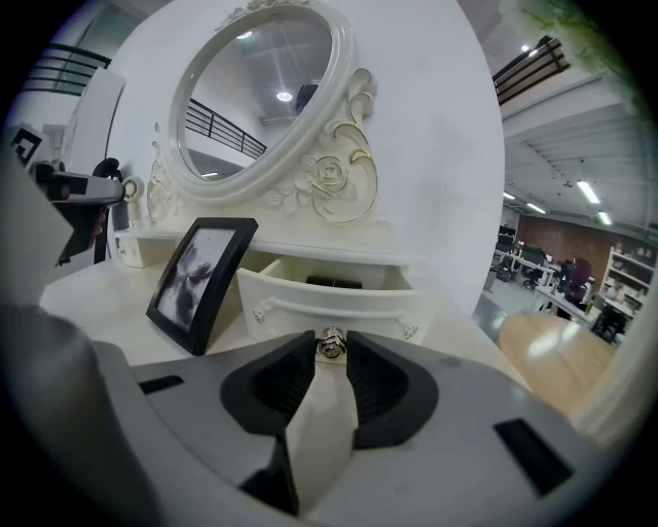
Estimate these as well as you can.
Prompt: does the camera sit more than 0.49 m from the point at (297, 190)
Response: No.

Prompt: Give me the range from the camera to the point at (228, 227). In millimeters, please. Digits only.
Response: 165

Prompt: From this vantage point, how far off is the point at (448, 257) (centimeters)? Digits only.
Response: 30.6

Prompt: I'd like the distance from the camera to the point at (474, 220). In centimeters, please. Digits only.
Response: 28.0

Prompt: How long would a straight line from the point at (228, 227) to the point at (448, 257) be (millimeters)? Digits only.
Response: 417

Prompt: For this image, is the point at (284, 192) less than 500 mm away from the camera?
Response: Yes.

